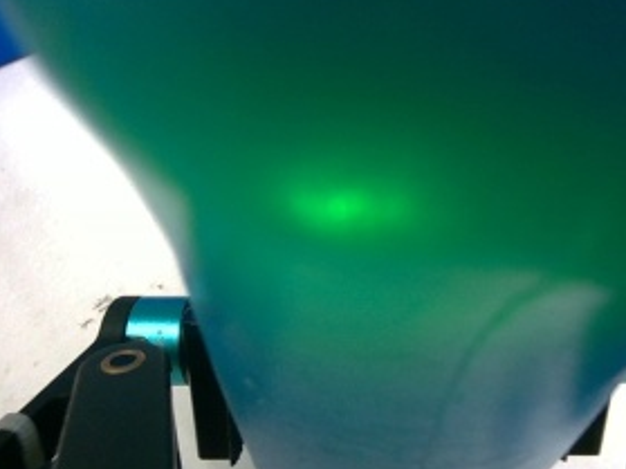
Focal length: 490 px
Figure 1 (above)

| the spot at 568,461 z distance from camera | 0.15 m |
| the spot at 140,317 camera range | 0.08 m |
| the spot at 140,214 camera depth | 0.22 m |
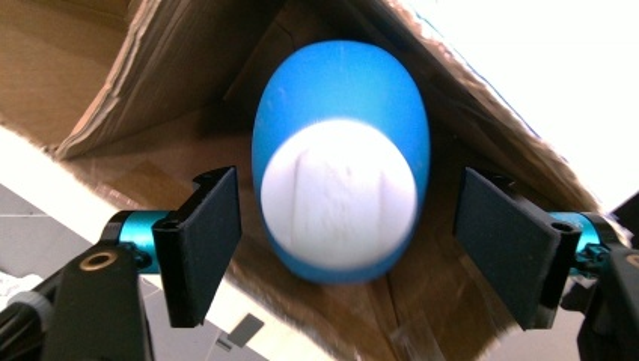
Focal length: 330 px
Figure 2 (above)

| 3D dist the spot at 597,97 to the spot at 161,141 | 0.29 m |
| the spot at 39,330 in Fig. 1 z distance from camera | 0.18 m |
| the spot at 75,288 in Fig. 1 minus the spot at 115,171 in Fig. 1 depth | -0.04 m |
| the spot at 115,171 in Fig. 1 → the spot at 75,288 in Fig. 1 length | 0.06 m |
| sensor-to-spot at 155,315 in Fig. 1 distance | 0.08 m |
